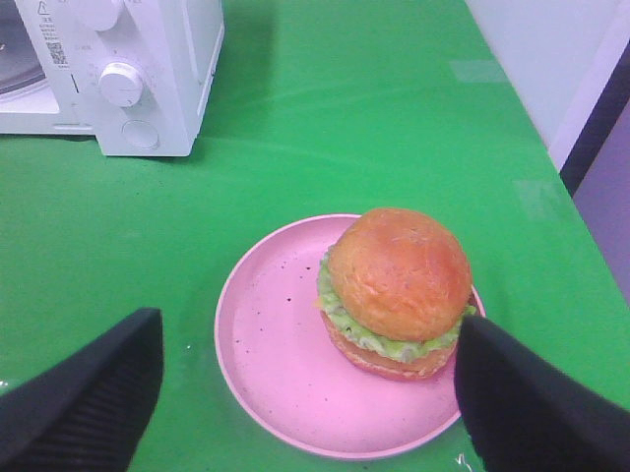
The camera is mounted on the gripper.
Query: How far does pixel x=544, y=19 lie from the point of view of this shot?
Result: Roughly 58.3 centimetres.
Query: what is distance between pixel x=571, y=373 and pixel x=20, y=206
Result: Roughly 53.1 centimetres.
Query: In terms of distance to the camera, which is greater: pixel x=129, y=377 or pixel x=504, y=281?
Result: Pixel x=504, y=281.
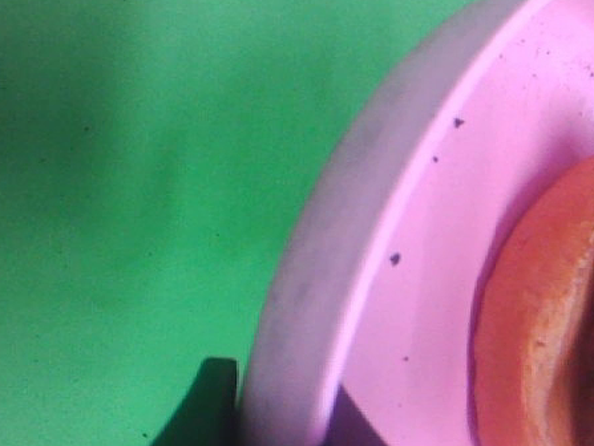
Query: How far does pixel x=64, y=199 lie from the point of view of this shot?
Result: Roughly 22.7 centimetres.
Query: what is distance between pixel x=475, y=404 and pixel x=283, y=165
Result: Roughly 15.1 centimetres.
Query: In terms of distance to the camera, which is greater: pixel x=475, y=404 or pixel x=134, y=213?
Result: Pixel x=134, y=213.
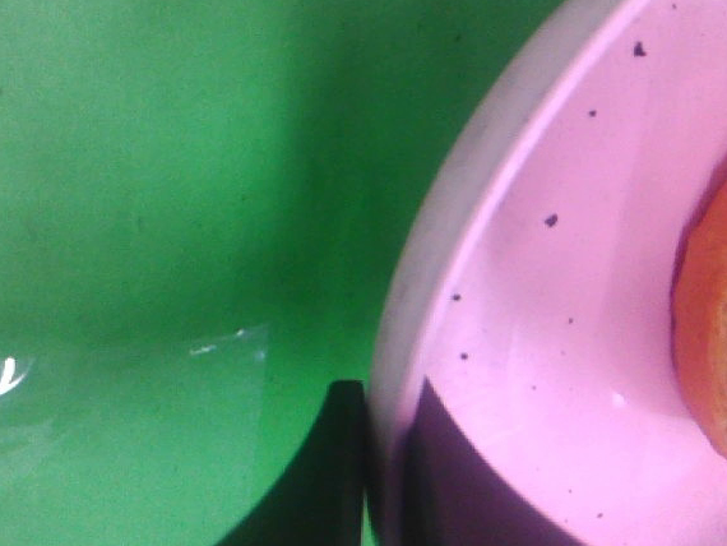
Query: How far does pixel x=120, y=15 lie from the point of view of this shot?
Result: Roughly 11.8 centimetres.
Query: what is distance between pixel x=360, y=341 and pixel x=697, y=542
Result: Roughly 9.7 centimetres.
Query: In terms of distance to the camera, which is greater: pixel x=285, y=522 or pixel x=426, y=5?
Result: Pixel x=426, y=5.
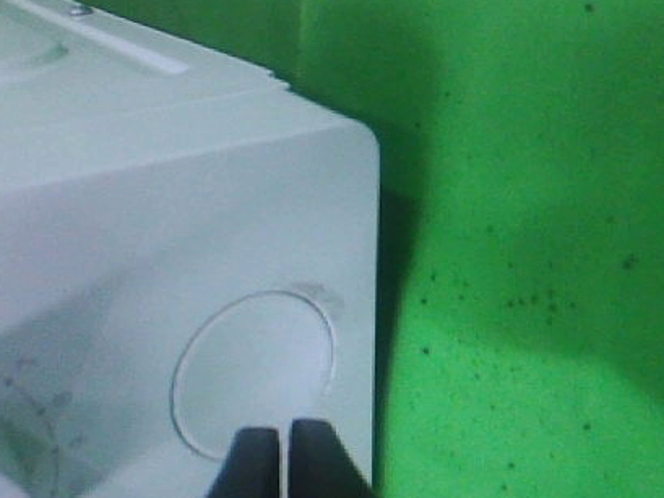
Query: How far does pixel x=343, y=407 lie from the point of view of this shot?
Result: Roughly 16.6 centimetres.
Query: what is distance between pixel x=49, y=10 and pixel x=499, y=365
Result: Roughly 20.9 centimetres.
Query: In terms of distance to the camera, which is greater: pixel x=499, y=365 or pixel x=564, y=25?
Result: Pixel x=499, y=365.
